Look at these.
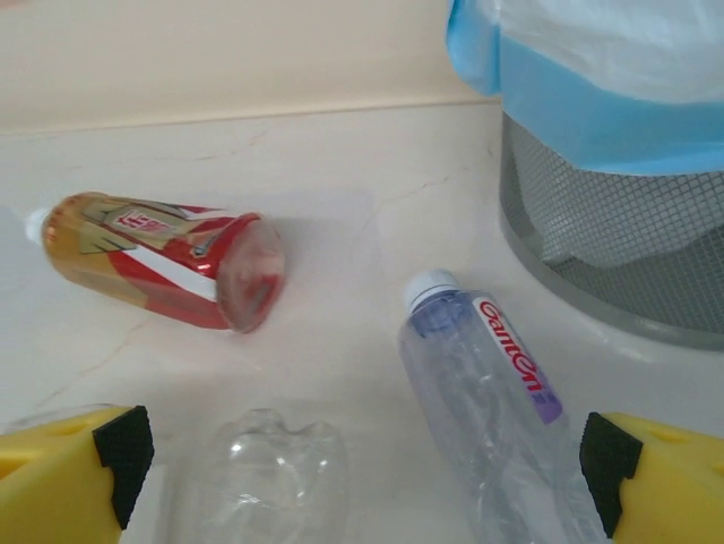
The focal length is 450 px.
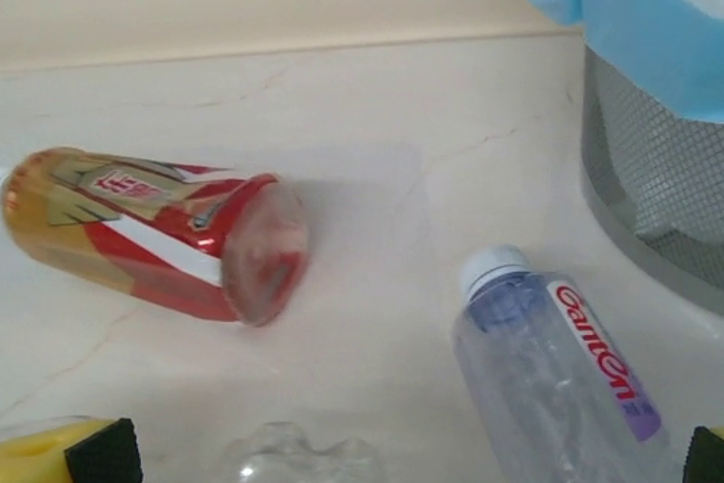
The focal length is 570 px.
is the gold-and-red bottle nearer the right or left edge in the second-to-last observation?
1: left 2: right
1
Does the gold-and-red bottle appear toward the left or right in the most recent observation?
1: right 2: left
2
